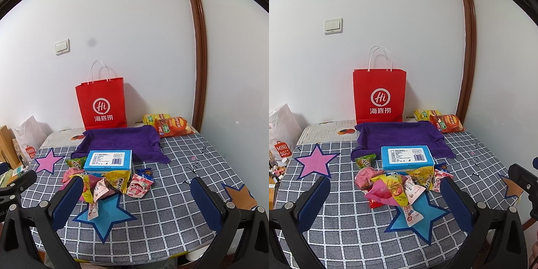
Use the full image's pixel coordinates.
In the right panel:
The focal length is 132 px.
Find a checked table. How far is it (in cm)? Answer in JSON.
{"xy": [349, 226], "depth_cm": 24.9}
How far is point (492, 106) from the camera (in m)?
0.555
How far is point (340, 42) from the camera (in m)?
0.464
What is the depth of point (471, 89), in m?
0.684
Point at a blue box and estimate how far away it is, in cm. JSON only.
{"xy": [407, 158], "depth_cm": 38.1}
